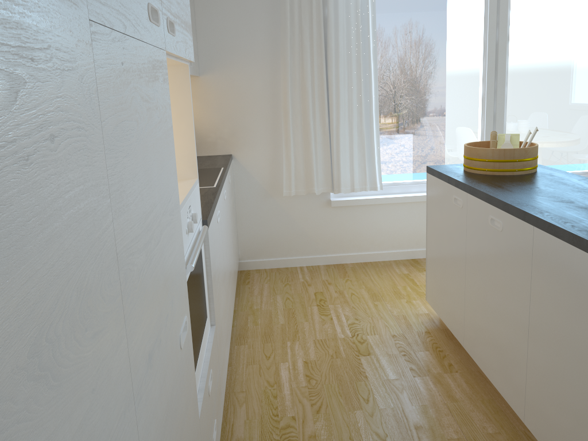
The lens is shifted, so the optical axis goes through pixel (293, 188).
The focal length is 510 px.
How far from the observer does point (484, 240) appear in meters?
2.27

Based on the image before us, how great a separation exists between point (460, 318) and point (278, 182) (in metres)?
1.86

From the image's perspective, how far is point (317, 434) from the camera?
2.15m

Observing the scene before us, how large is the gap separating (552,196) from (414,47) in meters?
2.18

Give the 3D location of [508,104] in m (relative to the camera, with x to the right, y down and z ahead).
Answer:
(1.74, -0.68, 4.12)

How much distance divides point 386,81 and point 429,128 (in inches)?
20.7

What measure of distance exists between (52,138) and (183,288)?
85cm

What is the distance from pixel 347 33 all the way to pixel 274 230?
63.7 inches

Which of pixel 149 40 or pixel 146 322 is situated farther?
pixel 149 40

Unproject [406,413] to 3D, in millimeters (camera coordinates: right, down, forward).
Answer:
(502, 1000, 2261)

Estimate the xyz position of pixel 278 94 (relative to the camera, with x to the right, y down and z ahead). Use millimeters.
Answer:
(-121, -718, 3885)

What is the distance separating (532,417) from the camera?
1943mm

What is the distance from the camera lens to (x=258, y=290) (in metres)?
3.70

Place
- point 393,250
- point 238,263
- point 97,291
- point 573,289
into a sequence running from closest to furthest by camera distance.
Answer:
point 97,291, point 573,289, point 238,263, point 393,250

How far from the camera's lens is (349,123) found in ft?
12.7

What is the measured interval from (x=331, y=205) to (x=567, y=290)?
2.45 m

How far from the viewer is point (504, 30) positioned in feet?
13.0

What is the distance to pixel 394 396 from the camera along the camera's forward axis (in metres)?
2.38

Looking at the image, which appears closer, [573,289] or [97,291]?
[97,291]

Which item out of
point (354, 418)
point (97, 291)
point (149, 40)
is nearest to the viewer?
point (97, 291)

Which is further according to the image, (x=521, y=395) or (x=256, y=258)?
(x=256, y=258)

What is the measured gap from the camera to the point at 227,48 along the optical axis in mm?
3792

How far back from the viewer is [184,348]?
1307mm
